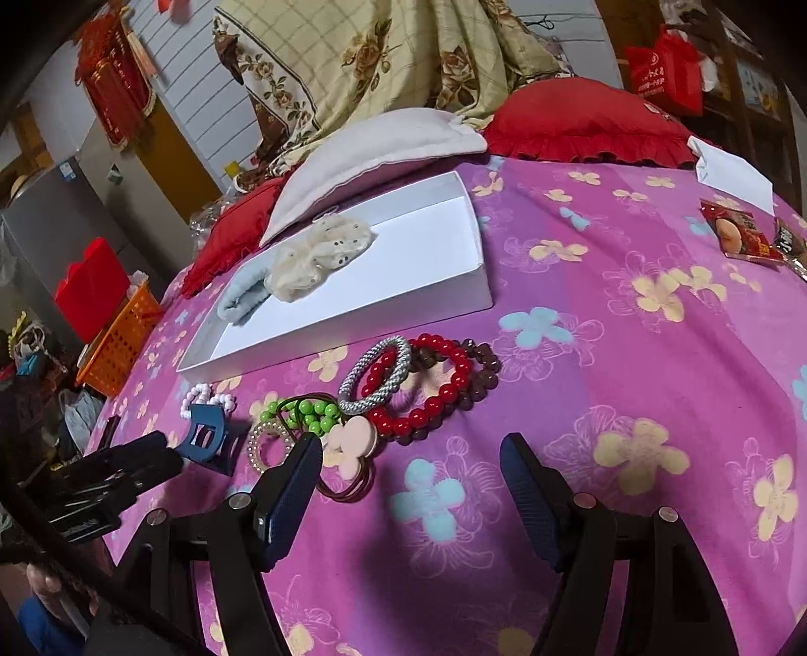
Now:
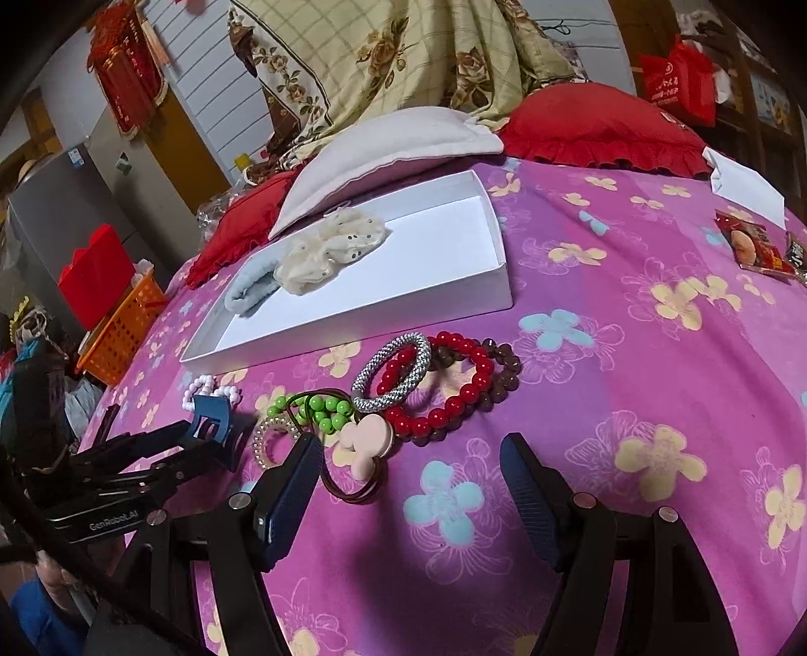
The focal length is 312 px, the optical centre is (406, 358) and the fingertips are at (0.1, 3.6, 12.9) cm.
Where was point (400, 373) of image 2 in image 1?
[384, 376]
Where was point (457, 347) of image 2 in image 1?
[437, 348]
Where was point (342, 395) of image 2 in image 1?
[329, 399]
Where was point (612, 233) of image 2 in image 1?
[594, 228]
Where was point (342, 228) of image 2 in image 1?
[329, 234]
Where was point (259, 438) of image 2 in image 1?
[253, 443]
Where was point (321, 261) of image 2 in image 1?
[308, 267]
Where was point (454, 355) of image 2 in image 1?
[435, 356]
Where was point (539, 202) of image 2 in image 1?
[521, 200]
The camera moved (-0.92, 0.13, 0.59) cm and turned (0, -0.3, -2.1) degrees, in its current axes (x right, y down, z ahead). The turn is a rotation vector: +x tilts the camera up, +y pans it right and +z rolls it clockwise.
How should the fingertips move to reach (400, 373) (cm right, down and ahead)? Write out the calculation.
Same point in image 1: (384, 376)
Lens distortion: small
Corrected for the turn = (384, 376) rotated by (0, 0.3, 2.1) degrees = (385, 375)
Disparity in x = 385 - 400 = -15 px
Pixels from centre = 385 - 406 = -21 px
Depth = (focal length * move right - pixels from centre * move ahead) / disparity = (312 * (-0.92) - (-21) * 0.59) / (-15) = (-287.04 - (-12.39)) / (-15) = -274.65 / (-15) = 18.3 cm
Right of the camera = (x - centre x) * depth / focal length = (400 - 406) * 18.3 / 312 = -0.4 cm
Down from the camera = (y - centre y) * depth / focal length = (373 - 358) * 18.3 / 312 = 0.9 cm
Offset = (right, down, depth) - fingertips = (-0.4, 0.9, 18.3) - (0.1, 3.6, 12.9) = (-0.5, -2.7, 5.4) cm
If I closed now, would that point be between the fingertips? no
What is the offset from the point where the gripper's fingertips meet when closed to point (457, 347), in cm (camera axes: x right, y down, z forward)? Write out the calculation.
Same point in image 1: (437, 348)
Lens distortion: small
Corrected for the turn = (437, 348) rotated by (0, 0.3, 2.1) degrees = (439, 349)
Disparity in x = 439 - 457 = -18 px
Pixels from centre = 439 - 406 = 33 px
Depth = (focal length * move right - pixels from centre * move ahead) / disparity = (312 * (-0.92) - 33 * 0.59) / (-18) = (-287.04 - 19.47) / (-18) = -306.51 / (-18) = 17.0 cm
Right of the camera = (x - centre x) * depth / focal length = (457 - 406) * 17.0 / 312 = 2.8 cm
Down from the camera = (y - centre y) * depth / focal length = (347 - 358) * 17.0 / 312 = -0.6 cm
Offset = (right, down, depth) - fingertips = (2.8, -0.6, 17.0) - (0.1, 3.6, 12.9) = (2.7, -4.2, 4.1) cm
If I closed now, would that point be between the fingertips? no
